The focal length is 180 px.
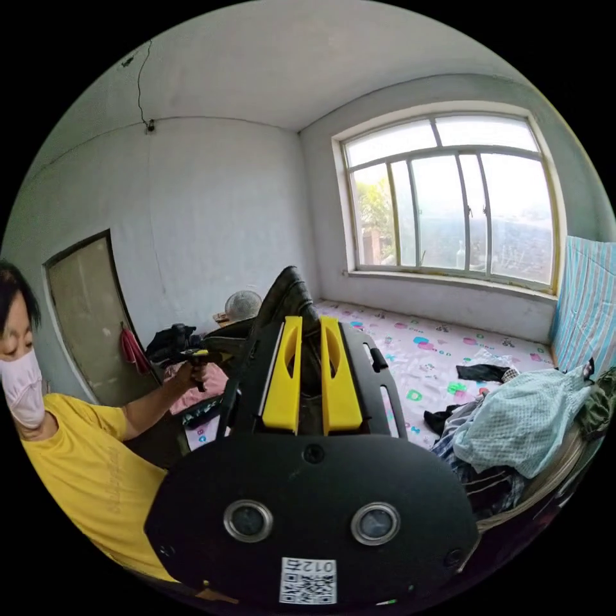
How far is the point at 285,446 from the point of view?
4.6 centimetres

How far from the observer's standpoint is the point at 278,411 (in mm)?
61

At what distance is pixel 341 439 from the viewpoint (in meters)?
0.05

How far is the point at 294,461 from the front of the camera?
0.04 m

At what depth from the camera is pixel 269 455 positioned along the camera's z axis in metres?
0.04

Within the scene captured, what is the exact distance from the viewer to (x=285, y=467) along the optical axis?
4.1 cm

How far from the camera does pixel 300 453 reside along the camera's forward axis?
4.4cm

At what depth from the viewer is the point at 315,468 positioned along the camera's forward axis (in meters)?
0.04
